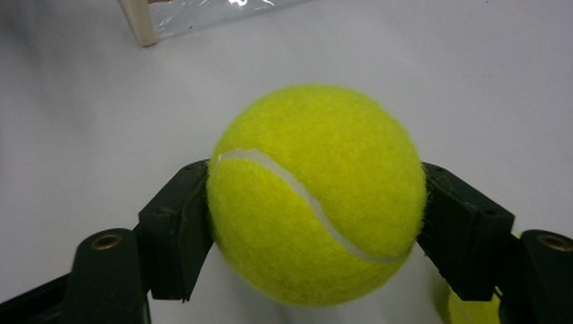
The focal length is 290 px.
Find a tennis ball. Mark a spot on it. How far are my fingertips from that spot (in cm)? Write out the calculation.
Where the fingertips would meet: pixel (309, 178), depth: about 11.2 cm
Tennis ball: pixel (316, 189), depth: about 6.5 cm
Forward = object depth - fingertip depth = 6.5 - 11.2 = -4.7 cm
Right of the fingertips: about -0.2 cm
Down from the fingertips: about 0.0 cm
Total distance = sqrt(forward^2 + right^2 + down^2) = sqrt((-4.7)^2 + (-0.2)^2 + 0.0^2) = 4.7 cm
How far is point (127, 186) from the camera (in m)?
0.157
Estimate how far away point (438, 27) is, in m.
0.231
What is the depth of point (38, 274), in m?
0.137
